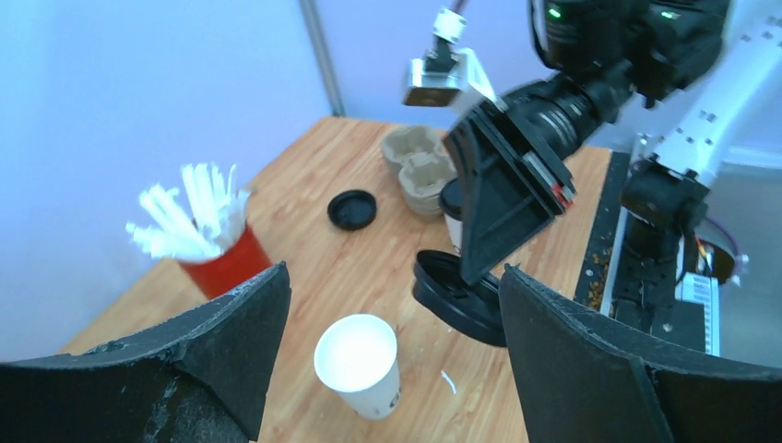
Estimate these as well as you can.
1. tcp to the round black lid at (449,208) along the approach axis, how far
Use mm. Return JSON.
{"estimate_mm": 285}
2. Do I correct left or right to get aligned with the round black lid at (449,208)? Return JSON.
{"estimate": "right"}
